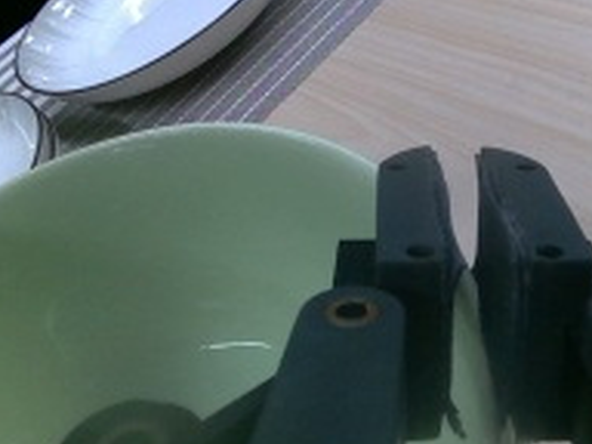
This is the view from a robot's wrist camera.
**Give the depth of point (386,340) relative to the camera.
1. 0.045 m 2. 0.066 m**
2.

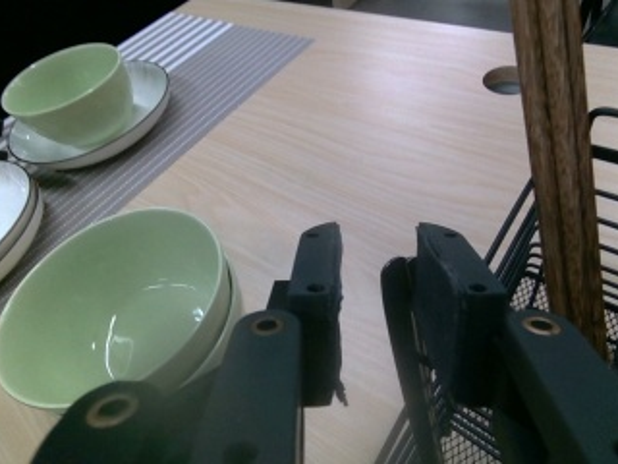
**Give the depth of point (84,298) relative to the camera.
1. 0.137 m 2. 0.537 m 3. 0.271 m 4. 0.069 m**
3.

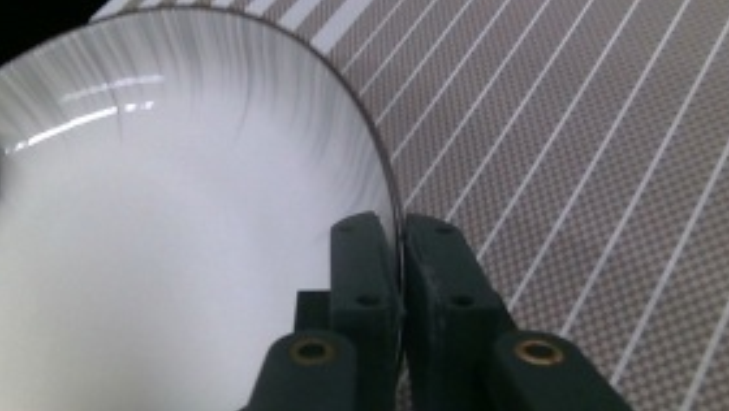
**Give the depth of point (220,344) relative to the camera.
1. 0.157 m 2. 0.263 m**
1.

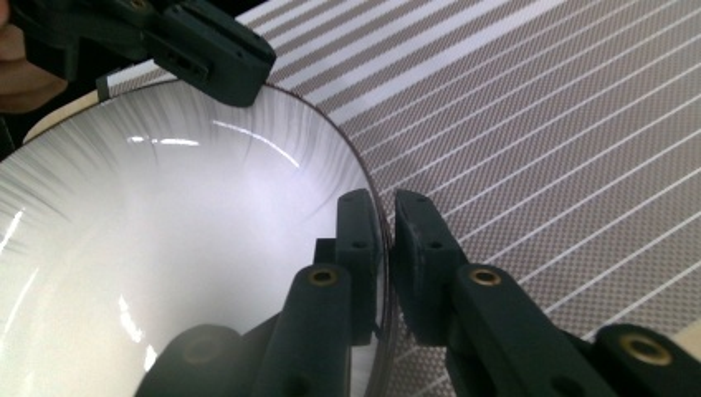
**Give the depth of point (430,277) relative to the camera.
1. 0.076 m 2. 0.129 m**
1.

